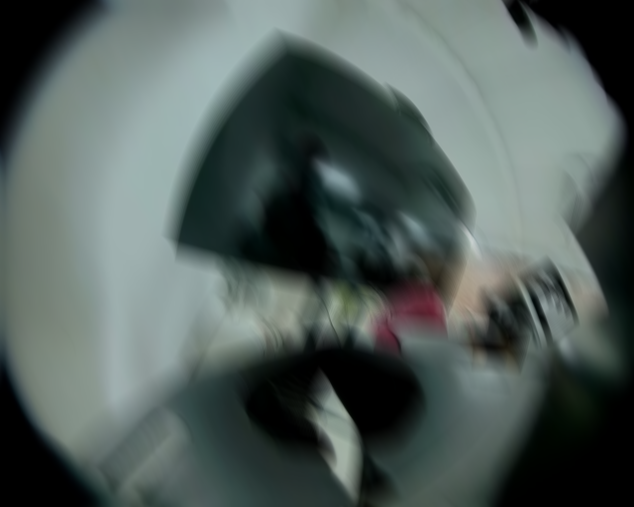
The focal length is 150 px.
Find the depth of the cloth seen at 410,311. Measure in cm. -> Approximately 14.9cm.
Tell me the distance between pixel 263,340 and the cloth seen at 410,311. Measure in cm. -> About 137.9cm apart.
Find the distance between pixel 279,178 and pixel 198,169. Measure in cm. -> The distance is about 18.3cm.
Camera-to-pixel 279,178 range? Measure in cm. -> It's roughly 31.1cm from the lens.
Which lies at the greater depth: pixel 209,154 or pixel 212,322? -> Pixel 212,322 is more distant.
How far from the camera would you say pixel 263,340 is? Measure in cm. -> I'd estimate 117.8cm.
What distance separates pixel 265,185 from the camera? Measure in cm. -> Estimated at 30.4cm.
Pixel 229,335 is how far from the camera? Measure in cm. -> The camera is 119.3cm from pixel 229,335.
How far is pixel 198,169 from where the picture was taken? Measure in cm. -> 24.5cm from the camera.
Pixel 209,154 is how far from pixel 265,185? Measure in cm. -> About 14.8cm apart.
